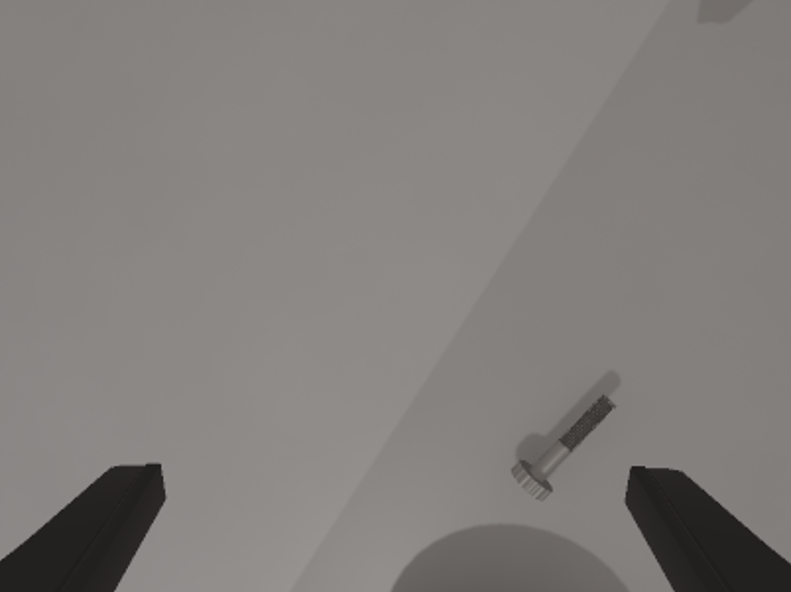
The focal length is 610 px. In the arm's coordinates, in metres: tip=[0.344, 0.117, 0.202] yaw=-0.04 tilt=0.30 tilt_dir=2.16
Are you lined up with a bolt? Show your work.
Bolt: at (559, 451)
Where the gripper would land: (456, 353)
Error right in the image: about 0.035 m
Error up in the image: about -0.030 m
Image right, in the arm's axes = (cos(yaw), sin(yaw)) = (cos(-0.04), sin(-0.04)) = (0.999, -0.040)
Image up, in the arm's axes = (-sin(yaw), cos(yaw)) = (0.040, 0.999)
Move = error right * image right + error up * image up = 0.035 * (0.999, -0.040) + (-0.030) * (0.040, 0.999) = (0.034, -0.031) m
New position = tip + move = (0.344, 0.117) + (0.034, -0.031) = (0.378, 0.086) m
Distance to move = sqrt(0.034^2 + (-0.031)^2) = 0.046 m
Lined up (within 0.02 m)? 0.046 >= 0.02, so no
